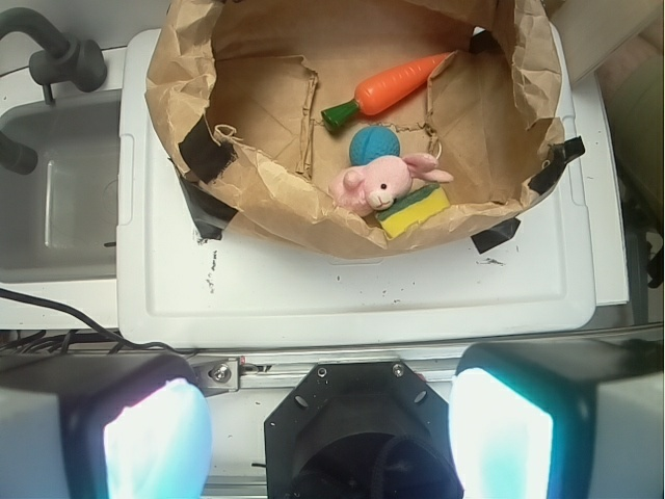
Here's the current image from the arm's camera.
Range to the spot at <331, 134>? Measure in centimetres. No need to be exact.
30 centimeters
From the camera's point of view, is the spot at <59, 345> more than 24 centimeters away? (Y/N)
Y
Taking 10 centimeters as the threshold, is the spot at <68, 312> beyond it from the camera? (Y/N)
Y
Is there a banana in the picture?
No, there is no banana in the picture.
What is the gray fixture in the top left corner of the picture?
It is a faucet over a sink.
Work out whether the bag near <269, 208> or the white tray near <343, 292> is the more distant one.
the white tray
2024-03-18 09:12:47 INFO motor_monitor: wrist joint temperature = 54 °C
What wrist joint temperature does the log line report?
The log line reports a wrist joint temperature of 54 °C.
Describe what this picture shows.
An open brown paper bag holding a toy carrot, a blue ball, a pink plush bunny and a sponge sits on a white plastic surface beside a gray sink, with parts of a gripper along the bottom edge.
